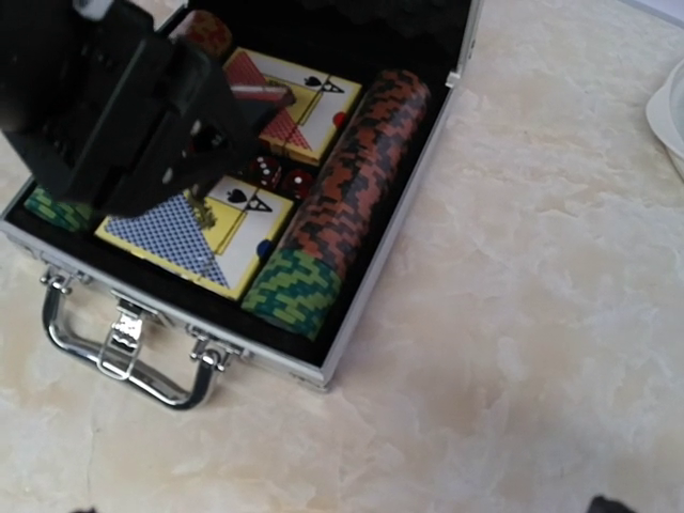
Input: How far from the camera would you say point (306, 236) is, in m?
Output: about 0.263 metres
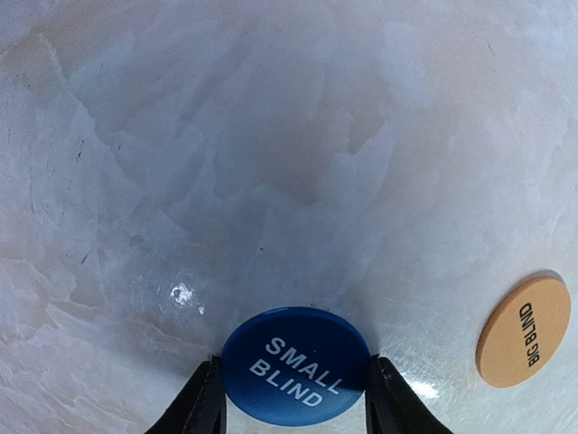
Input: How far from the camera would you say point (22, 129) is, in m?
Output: about 0.079 metres
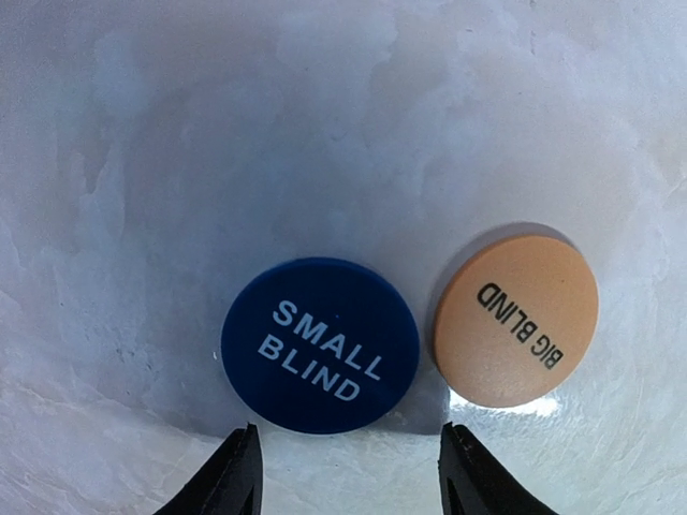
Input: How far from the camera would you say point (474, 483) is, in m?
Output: about 0.065 metres
